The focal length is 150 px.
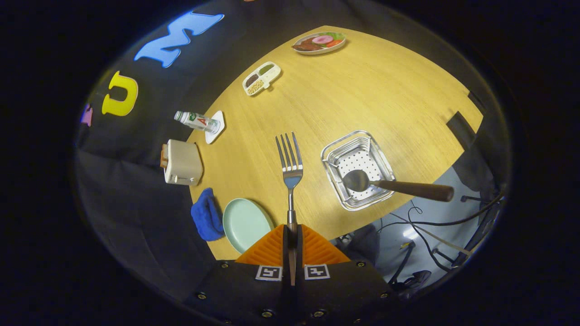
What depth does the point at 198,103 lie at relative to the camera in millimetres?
611

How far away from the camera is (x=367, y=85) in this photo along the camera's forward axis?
269mm

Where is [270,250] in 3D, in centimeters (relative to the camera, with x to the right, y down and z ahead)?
(-1.7, 6.9, 9.3)

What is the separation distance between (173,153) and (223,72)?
1.620 feet

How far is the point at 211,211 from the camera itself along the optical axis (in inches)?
16.67

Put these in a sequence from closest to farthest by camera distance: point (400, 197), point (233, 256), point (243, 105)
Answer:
point (400, 197) → point (233, 256) → point (243, 105)

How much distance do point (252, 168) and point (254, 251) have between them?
340mm

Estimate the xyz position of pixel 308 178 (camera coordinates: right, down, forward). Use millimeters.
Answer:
(32, 23, 318)

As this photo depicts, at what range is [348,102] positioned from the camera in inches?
11.50

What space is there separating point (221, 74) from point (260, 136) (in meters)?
0.506

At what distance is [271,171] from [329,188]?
15.5 cm

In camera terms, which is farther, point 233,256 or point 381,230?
point 381,230

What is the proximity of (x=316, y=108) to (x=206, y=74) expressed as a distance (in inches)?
23.41

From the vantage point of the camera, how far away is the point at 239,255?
15.59 inches

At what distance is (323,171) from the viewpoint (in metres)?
0.303

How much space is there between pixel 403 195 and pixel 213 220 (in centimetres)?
52.2

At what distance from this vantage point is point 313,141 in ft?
1.068

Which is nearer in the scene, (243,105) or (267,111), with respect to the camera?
(267,111)

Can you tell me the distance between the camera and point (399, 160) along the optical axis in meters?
0.226

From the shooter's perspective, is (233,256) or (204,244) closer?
(233,256)

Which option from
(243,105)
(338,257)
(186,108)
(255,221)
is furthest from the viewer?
(186,108)

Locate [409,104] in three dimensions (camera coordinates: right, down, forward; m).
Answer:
(0.250, -0.159, 0.214)

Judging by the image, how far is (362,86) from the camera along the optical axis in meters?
0.276
